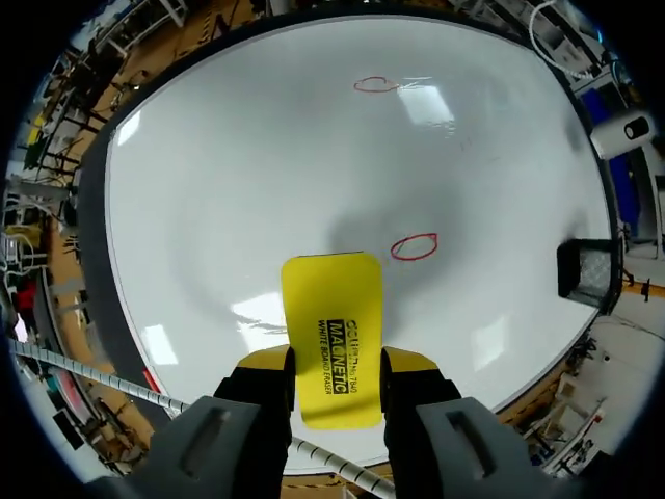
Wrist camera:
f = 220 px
1. How much distance separates the camera from point (x=319, y=88) in mm? Just the number.
168
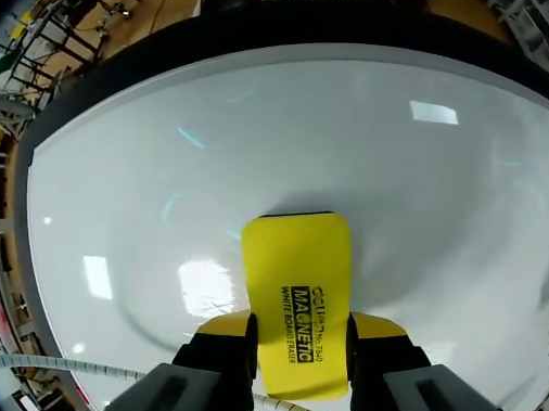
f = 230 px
2. How much distance separates the camera from the whiteboard at pixel (x=404, y=166) in mm? Just the number.
116
